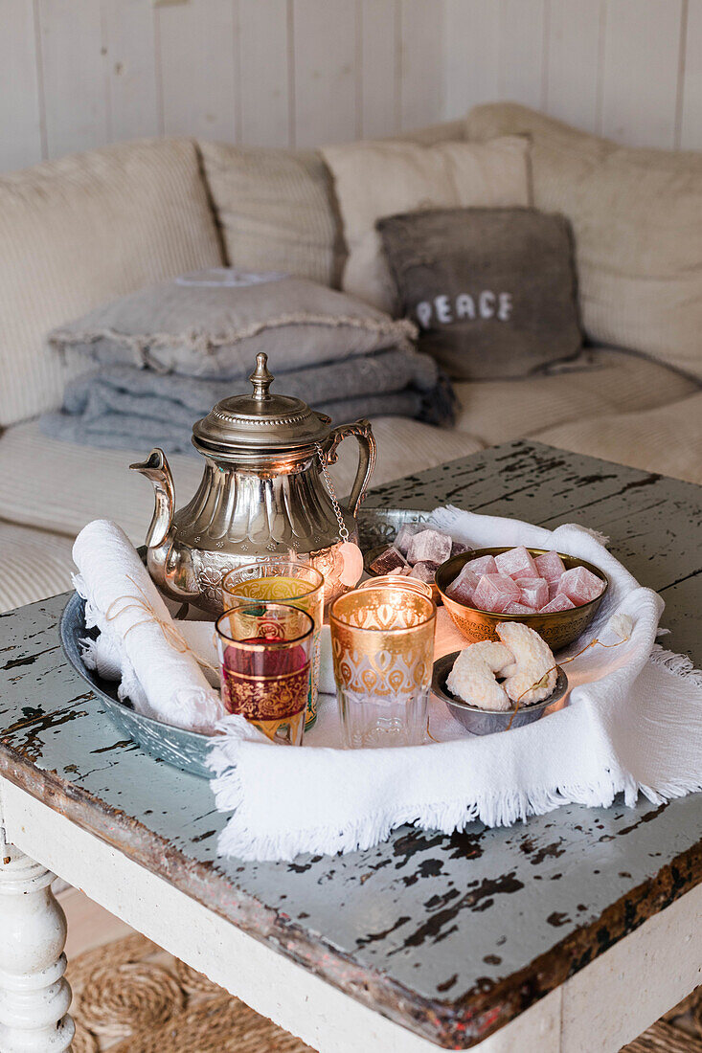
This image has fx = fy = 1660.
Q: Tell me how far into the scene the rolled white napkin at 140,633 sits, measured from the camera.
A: ~4.7 ft
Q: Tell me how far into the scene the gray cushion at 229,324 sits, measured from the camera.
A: ~7.4 ft
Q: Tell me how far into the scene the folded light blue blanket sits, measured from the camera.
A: ~7.2 ft
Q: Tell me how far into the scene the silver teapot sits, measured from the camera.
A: ~4.9 ft
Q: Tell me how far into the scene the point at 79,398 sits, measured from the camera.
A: ~7.6 ft
